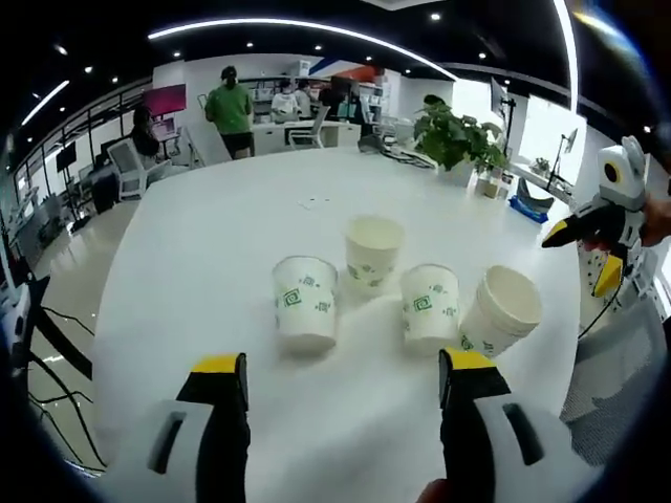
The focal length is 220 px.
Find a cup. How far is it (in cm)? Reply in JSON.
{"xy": [306, 280], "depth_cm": 20.5}
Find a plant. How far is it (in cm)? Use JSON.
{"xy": [451, 138], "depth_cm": 62.4}
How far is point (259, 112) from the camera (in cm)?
412.3
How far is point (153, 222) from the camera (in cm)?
39.6
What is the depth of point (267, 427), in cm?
14.1
